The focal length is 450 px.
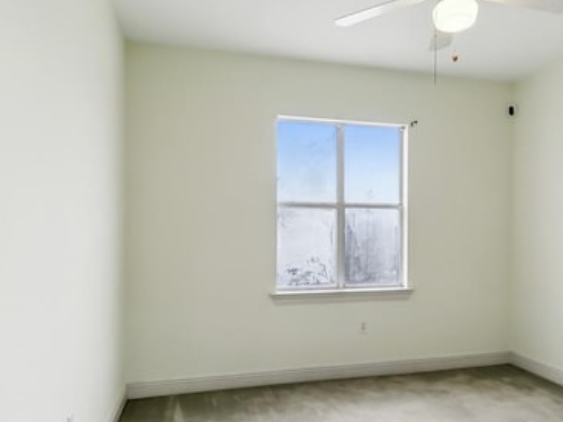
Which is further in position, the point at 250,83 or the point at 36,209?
the point at 250,83

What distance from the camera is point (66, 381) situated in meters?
1.93

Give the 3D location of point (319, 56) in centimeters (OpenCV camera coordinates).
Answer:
(33, -126, 373)

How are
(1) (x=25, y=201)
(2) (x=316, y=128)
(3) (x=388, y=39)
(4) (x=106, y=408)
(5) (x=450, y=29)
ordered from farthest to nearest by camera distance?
(2) (x=316, y=128)
(3) (x=388, y=39)
(4) (x=106, y=408)
(5) (x=450, y=29)
(1) (x=25, y=201)

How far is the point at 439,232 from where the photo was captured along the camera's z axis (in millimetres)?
4072

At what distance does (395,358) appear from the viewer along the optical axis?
3910mm

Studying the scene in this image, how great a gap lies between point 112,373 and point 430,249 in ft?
9.15

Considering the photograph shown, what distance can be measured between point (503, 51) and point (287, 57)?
5.71ft

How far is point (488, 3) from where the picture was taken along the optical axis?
279cm

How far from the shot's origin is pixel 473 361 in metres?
4.05

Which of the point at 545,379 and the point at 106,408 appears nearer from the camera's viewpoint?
the point at 106,408

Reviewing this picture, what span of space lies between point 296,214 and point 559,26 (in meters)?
2.40

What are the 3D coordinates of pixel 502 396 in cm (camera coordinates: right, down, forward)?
(172, 144, 327)

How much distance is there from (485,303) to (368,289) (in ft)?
4.00

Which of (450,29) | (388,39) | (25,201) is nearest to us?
(25,201)

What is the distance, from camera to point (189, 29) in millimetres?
3330

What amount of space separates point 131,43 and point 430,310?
335 centimetres

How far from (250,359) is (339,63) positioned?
261 centimetres

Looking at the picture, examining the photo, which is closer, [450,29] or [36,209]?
[36,209]

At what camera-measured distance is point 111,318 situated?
117 inches

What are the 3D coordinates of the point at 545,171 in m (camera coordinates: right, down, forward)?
(2.35, -0.35, 3.80)

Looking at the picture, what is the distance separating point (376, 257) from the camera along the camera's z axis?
4.04 metres

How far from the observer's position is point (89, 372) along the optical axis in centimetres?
236
